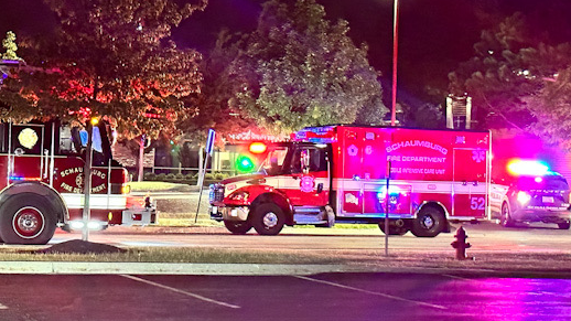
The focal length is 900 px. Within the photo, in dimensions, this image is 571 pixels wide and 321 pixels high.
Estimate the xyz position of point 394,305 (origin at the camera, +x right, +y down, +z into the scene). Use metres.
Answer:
(1.40, 1.87, 11.64)

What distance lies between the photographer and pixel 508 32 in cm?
3756

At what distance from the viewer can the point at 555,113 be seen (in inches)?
1284

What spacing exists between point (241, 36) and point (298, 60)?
186 inches

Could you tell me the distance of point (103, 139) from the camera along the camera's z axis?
58.4ft

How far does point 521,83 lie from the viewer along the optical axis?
121 ft

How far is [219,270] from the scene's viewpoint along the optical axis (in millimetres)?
14616

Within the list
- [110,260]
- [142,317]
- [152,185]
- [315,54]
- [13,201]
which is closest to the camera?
[142,317]

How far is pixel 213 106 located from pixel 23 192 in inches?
1047

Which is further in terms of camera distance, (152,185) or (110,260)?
(152,185)

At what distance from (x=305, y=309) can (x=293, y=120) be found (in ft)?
69.6

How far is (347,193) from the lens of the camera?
22.5m

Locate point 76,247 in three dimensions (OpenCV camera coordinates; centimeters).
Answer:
(-357, 149, 1533)

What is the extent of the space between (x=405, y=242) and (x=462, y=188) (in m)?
2.59

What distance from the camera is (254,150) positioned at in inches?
893

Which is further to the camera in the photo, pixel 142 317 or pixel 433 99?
pixel 433 99

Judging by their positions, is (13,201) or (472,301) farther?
(13,201)

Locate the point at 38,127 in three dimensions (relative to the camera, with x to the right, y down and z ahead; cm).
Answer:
(-486, -65, 1762)

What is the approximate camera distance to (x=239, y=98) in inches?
1329

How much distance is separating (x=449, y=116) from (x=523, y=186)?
8209 millimetres

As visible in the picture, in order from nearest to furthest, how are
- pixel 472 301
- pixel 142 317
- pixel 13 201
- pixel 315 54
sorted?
pixel 142 317 → pixel 472 301 → pixel 13 201 → pixel 315 54

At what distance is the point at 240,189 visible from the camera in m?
22.2

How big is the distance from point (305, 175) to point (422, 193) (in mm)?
3069
